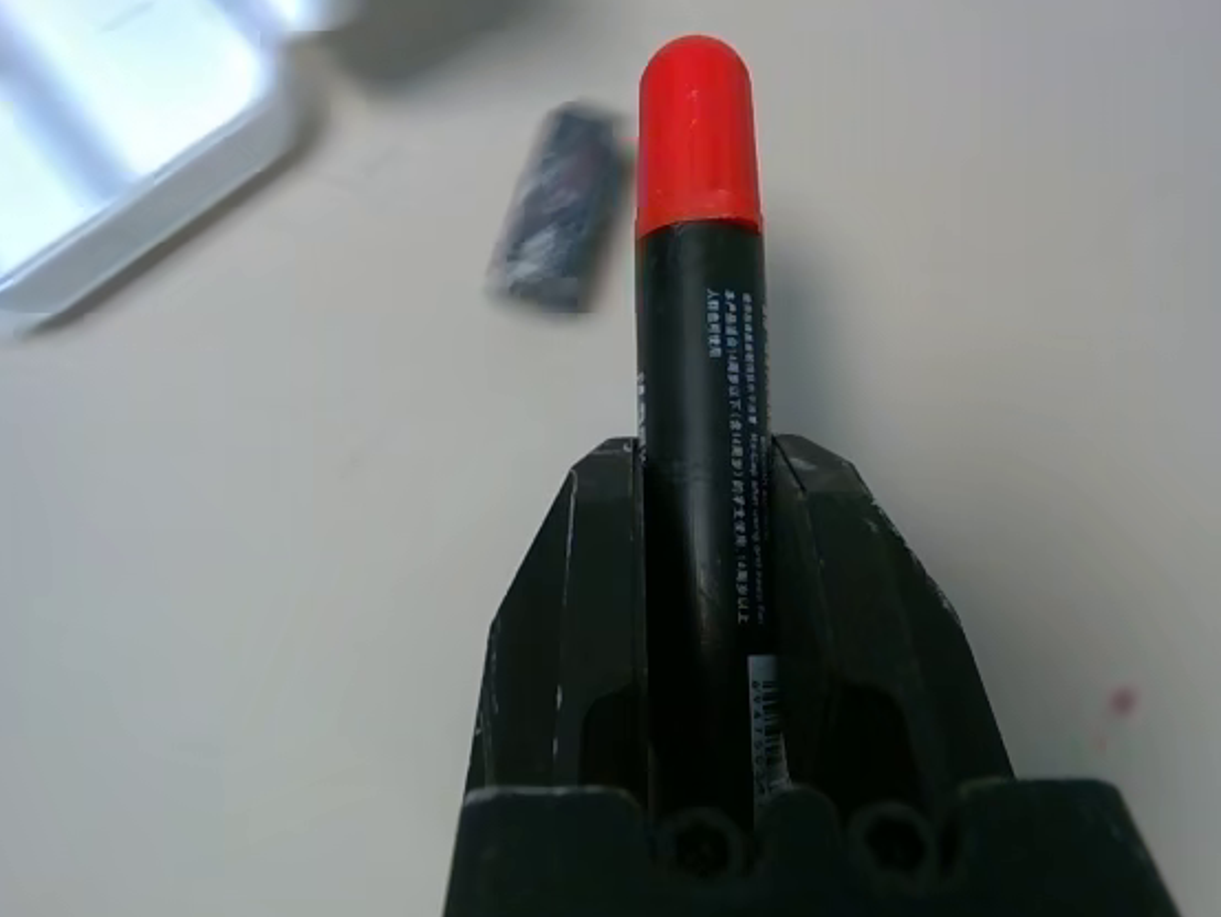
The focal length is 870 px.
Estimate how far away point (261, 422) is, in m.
0.19
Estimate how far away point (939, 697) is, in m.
0.08
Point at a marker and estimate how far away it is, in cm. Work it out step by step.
Location: (704, 417)
Edge pixels: (639, 435), (767, 430)
Apparent span = √((767 − 639)² + (435 − 430)²) = 128 px
Real span ≈ 1.6 cm
Depth = focal length × real span / apparent span = 870 × 1.6 / 128 = 10.9 cm
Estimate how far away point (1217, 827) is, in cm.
18.0
